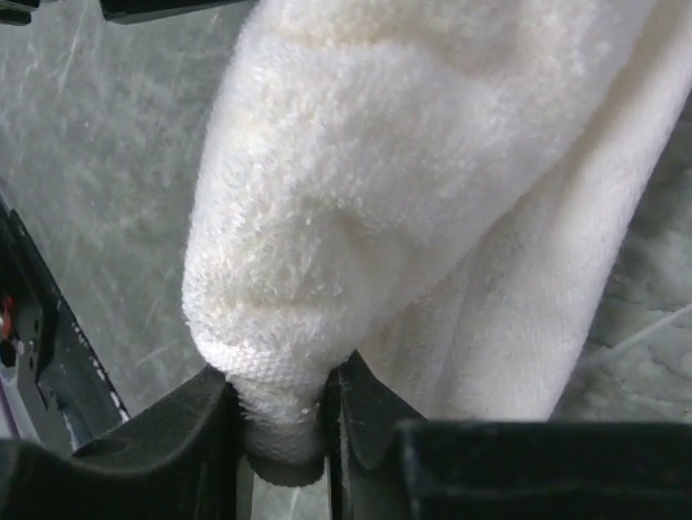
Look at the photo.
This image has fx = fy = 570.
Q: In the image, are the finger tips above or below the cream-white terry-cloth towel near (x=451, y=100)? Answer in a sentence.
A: The finger tips appear below the cream-white terry-cloth towel near (x=451, y=100) in the image.
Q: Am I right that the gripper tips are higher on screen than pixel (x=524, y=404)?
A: Yes.
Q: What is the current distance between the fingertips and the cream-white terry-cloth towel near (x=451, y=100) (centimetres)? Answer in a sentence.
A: Distance is 7.5 centimetres.
